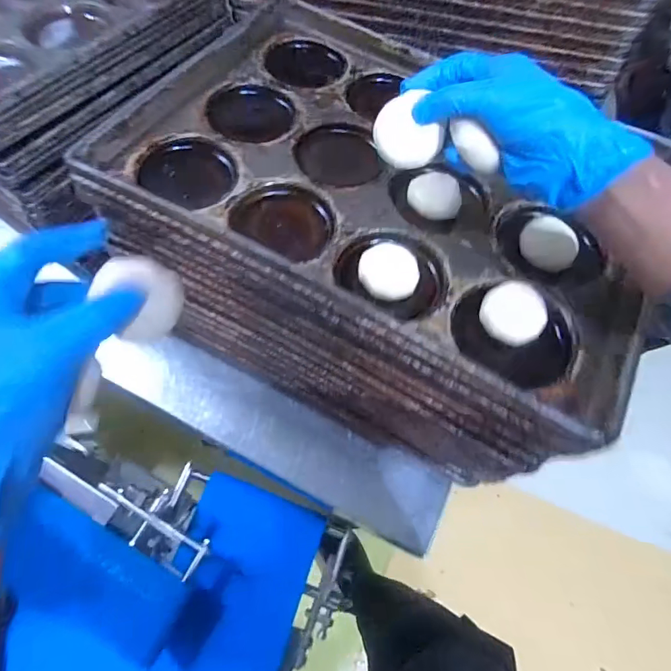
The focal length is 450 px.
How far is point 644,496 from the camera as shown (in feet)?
4.869

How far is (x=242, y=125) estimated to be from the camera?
1.613 feet

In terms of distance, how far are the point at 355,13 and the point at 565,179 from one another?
45.0 cm

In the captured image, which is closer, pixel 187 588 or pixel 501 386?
pixel 501 386

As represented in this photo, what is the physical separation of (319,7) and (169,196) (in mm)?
351

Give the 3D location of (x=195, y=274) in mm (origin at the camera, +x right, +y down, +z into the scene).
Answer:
(-153, -67, 481)

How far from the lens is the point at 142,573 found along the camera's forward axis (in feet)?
2.090

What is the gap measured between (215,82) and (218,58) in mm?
42

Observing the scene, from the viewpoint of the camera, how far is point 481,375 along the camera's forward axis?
13.84 inches

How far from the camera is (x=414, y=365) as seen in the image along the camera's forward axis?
0.385 m

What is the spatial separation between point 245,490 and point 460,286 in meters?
0.523

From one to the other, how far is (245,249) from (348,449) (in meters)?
0.337

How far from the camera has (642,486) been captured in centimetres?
148.4

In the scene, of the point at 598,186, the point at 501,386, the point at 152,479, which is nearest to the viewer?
the point at 598,186

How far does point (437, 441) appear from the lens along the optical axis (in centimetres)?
50.5

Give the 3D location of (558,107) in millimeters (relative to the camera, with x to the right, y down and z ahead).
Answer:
(136, -141, 285)

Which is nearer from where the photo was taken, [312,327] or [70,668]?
[312,327]

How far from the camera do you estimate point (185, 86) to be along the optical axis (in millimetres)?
499

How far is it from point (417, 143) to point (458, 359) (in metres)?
0.168

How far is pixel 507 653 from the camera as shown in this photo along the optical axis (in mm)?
497

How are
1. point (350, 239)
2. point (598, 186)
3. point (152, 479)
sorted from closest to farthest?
1. point (598, 186)
2. point (350, 239)
3. point (152, 479)

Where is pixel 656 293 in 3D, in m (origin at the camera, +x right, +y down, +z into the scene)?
(0.204, -0.028, 0.304)

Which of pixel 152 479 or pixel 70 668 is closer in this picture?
pixel 70 668
